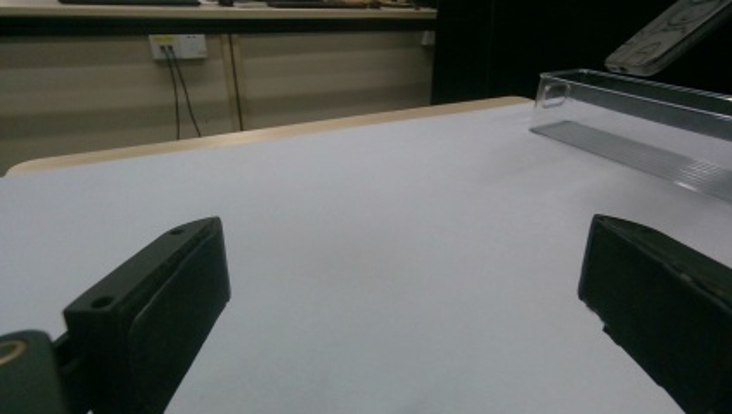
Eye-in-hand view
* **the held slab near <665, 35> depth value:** 27.9 centimetres
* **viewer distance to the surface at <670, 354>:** 6.3 centimetres
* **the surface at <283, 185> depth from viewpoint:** 33.9 centimetres
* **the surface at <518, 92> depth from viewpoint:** 138.3 centimetres
